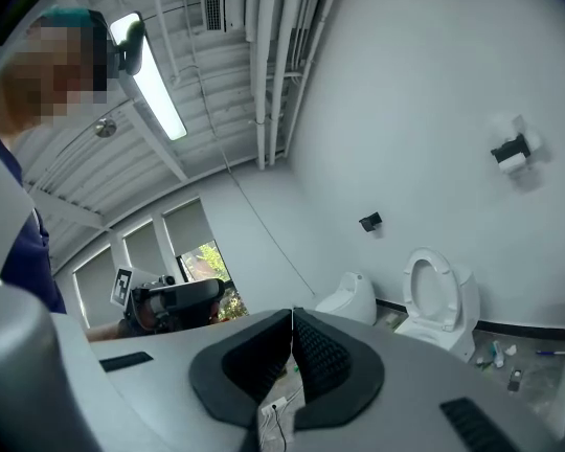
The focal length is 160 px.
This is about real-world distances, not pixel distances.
### Please determine how far apart pixel (267, 296) and pixel (333, 284) are. Round it.
My estimate is 3 feet.

### I'd like the distance from the camera to pixel (333, 284). Round it.
Its depth is about 7 feet.

### I'd like the distance from the camera to pixel (267, 296). Round it.
Looks like 7 feet.

### Not the pixel distance, the real one: how far is pixel (213, 145) from pixel (162, 267)? Round it.
Approximately 6 feet.

### Give me the depth of pixel (162, 267). Round it.
Estimated at 7 feet.

